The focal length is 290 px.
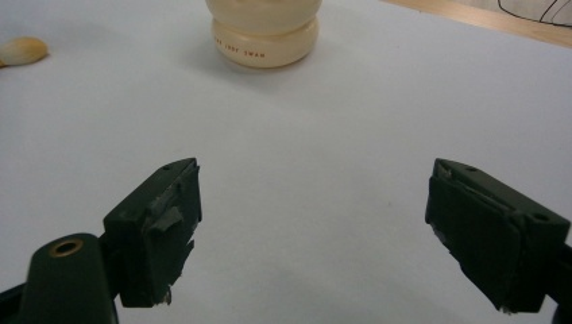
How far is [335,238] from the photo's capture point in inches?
6.94

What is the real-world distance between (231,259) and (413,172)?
0.445 ft

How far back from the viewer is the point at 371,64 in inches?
10.96

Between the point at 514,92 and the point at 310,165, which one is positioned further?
the point at 514,92

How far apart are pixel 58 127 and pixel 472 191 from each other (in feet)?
0.899

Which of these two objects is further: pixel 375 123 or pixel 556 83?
pixel 556 83

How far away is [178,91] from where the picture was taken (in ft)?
0.831

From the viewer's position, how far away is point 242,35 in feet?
0.802

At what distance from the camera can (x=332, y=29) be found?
0.314m

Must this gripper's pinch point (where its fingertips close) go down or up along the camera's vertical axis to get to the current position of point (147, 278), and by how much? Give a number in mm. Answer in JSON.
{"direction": "down", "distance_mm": 21}

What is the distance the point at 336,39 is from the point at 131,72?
0.202m

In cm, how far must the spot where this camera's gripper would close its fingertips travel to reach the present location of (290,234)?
7.5

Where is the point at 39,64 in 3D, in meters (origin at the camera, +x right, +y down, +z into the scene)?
(-0.231, -0.092, 0.274)

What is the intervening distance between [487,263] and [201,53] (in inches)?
11.20

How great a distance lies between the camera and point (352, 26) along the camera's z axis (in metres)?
0.318

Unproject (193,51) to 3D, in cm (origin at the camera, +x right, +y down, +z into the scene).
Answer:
(-9.1, -10.8, 28.9)

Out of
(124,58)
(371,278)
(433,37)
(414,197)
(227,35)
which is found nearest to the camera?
(371,278)

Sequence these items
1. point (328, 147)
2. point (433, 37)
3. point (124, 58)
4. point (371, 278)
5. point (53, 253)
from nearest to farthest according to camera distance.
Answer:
point (53, 253) < point (371, 278) < point (328, 147) < point (124, 58) < point (433, 37)

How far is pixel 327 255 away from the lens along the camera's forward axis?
170mm

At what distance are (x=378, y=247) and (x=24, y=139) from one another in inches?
10.40

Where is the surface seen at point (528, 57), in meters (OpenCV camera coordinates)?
(0.239, -0.103, 0.287)

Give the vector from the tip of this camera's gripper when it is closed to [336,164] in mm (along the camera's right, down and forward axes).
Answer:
(28, -5, 96)

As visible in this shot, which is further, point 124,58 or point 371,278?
point 124,58

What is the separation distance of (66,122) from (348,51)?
0.255m

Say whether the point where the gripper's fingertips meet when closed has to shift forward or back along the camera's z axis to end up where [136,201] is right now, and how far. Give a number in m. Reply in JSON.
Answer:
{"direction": "back", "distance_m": 0.041}

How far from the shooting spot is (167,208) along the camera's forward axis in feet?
0.251

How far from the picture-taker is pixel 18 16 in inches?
12.79
